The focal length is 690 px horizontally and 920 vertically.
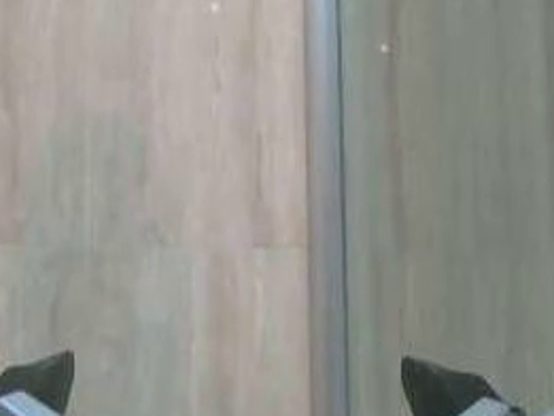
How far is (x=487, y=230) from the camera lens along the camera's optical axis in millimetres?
810

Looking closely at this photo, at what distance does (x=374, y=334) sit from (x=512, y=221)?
0.240 m

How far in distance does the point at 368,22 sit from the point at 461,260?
0.292 meters

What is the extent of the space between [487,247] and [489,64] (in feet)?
0.512

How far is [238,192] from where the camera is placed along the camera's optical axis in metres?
0.931

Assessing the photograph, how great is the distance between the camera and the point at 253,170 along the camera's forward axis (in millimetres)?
946

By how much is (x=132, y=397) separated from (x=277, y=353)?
210 millimetres

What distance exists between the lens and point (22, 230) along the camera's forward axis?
773mm

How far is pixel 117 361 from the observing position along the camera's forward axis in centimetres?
82.7

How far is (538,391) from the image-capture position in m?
0.755

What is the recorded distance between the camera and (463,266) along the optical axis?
2.747ft

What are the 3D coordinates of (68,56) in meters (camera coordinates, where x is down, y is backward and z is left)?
(-0.139, -0.813, 0.254)

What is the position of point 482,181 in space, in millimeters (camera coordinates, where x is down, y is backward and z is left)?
(-25, -816, -233)

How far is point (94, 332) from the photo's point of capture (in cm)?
81.4

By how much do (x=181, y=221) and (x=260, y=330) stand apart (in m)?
0.157

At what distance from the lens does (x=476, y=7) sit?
0.829 m

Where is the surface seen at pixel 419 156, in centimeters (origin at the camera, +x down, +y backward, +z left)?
(-5.1, -89.6, -17.8)

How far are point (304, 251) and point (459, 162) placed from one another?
242 mm
